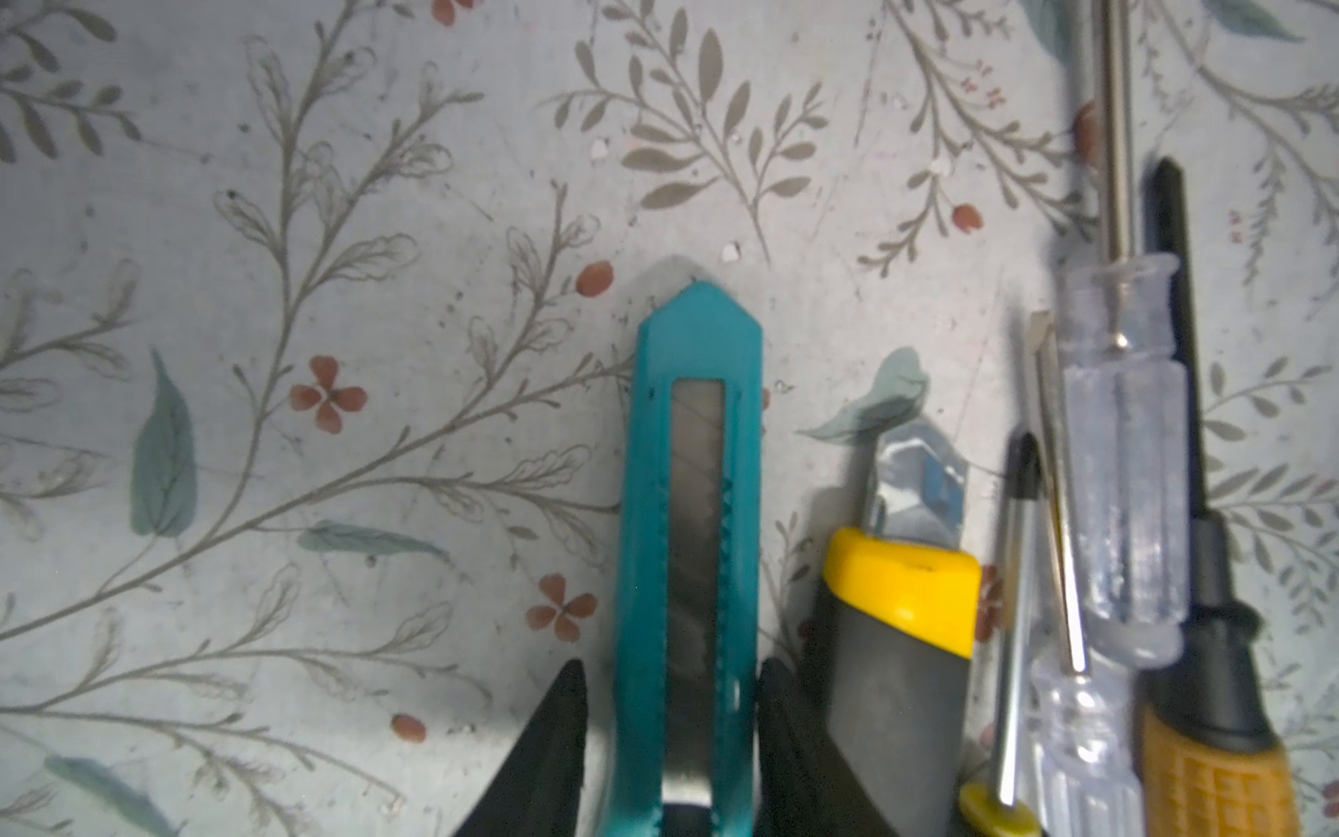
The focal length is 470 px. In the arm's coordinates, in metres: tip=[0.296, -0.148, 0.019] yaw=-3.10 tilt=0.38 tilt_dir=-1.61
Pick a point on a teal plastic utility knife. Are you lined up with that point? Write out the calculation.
Teal plastic utility knife: at (681, 792)
Going straight down, the gripper lands at: (666, 691)
Error right in the picture ≈ 0.002 m
Error up in the picture ≈ -0.016 m
Picture right, in the arm's axes = (cos(yaw), sin(yaw)) = (cos(-3.10), sin(-3.10)) = (-0.999, -0.042)
Picture up, in the arm's axes = (-sin(yaw), cos(yaw)) = (0.042, -0.999)
Move = error right · picture right + error up · picture up = 0.002 · (-0.999, -0.042) + (-0.016) · (0.042, -0.999) = (-0.003, 0.016) m
Goal = tip + move = (0.296, -0.148) + (-0.003, 0.016) = (0.293, -0.132) m
Distance to move = √((-0.003)² + 0.016²) = 0.016 m
Lined up (within 0.02 m)? 0.016 < 0.02, so yes
